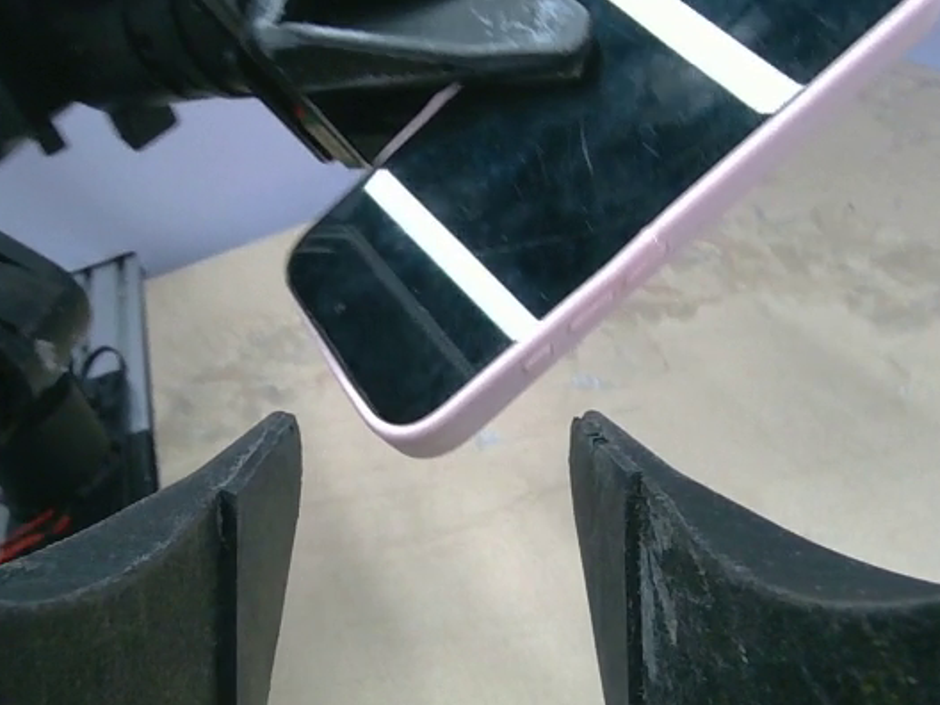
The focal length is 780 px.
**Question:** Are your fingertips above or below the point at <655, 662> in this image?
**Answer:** Above.

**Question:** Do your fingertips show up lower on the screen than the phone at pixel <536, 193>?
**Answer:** Yes.

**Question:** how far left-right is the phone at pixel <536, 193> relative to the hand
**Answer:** Right by 2.2 centimeters.

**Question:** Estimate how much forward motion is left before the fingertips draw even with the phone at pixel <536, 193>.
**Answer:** 4.8 centimeters.

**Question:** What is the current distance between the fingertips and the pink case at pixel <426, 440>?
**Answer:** 0.8 centimeters.

